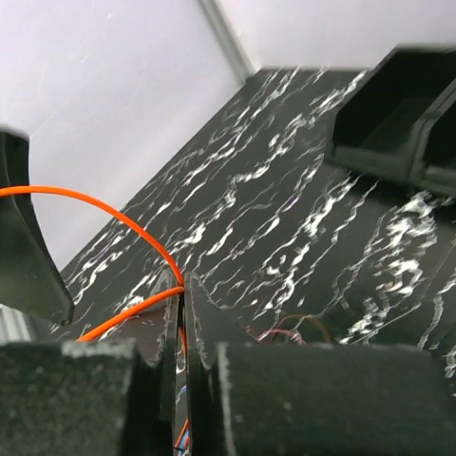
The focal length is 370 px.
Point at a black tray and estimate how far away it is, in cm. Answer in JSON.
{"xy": [378, 125], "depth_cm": 52.6}
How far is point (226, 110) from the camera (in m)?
0.803
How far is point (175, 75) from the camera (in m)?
0.808
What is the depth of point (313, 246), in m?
0.469
